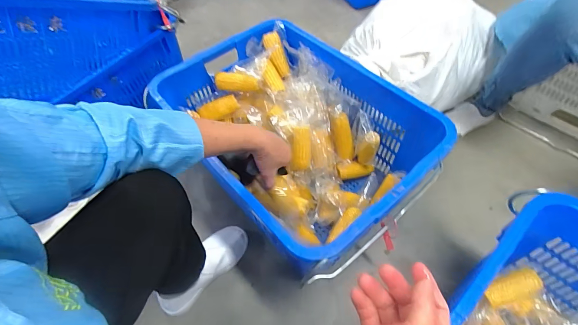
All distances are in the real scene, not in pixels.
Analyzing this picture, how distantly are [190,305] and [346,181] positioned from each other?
51.2 centimetres

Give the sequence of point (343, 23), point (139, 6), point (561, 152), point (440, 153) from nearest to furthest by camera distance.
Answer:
1. point (440, 153)
2. point (139, 6)
3. point (561, 152)
4. point (343, 23)

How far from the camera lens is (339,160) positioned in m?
0.836

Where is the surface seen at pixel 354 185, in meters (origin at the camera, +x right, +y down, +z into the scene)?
(0.187, 0.066, 0.883)

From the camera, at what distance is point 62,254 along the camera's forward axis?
0.363m

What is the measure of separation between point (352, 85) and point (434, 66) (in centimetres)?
22.2

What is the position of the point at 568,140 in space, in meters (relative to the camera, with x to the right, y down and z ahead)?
(0.851, -0.068, 0.942)

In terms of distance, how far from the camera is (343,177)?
852 millimetres

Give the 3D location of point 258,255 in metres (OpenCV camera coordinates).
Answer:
(-0.078, 0.242, 0.798)

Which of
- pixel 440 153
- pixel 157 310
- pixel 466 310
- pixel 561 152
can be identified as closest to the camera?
pixel 466 310

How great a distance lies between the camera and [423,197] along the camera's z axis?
0.952m

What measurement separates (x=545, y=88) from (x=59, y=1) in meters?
1.280

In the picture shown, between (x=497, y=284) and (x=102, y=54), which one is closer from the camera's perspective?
(x=497, y=284)

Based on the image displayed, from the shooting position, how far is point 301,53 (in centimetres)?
85.3

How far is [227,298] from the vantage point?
72.5cm

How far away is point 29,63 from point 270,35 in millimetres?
560

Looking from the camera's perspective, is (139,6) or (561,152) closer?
(139,6)

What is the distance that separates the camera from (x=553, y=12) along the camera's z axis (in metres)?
0.638

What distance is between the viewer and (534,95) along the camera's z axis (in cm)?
95.7

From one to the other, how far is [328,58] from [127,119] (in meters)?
0.575

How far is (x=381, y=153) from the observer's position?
2.777 feet

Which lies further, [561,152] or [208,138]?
[561,152]

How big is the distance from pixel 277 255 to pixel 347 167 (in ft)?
0.974
